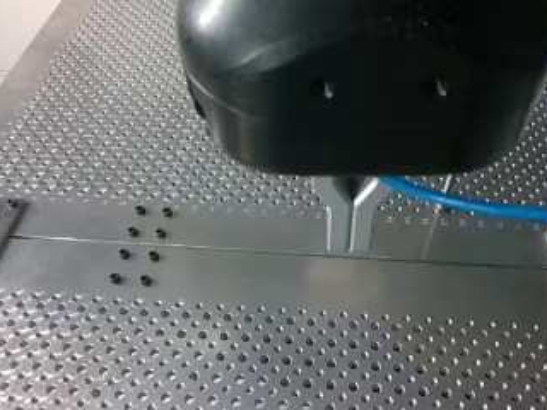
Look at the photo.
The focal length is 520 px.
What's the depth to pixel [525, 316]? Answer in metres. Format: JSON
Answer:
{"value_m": 0.482}
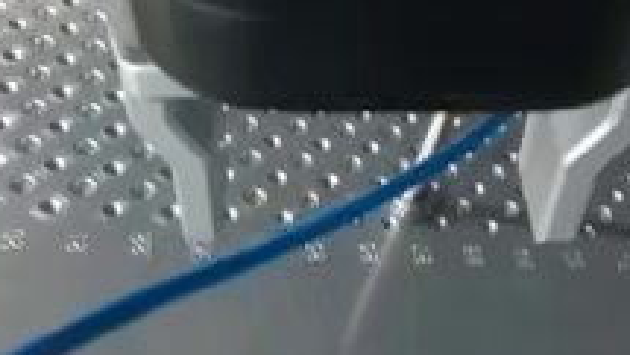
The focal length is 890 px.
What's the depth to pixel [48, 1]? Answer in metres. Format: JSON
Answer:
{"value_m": 0.379}
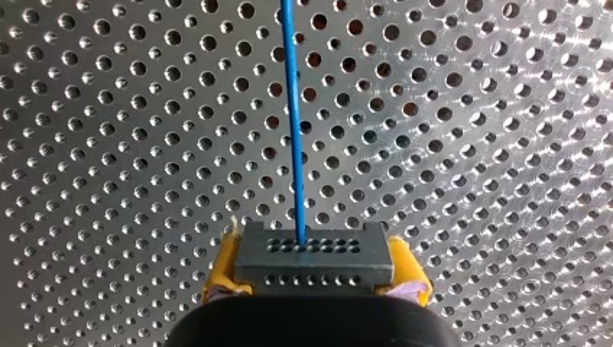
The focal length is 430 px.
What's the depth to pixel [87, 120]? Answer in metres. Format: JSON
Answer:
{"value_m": 0.269}
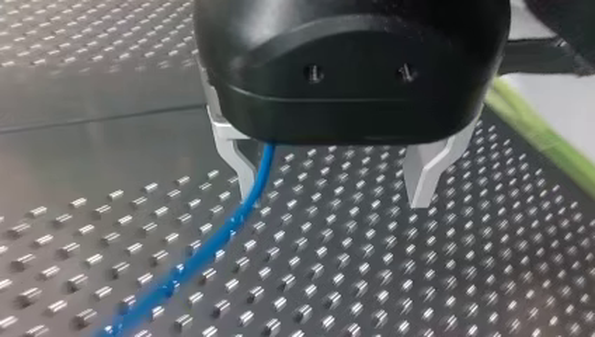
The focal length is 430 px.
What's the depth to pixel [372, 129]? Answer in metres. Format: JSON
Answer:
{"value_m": 0.089}
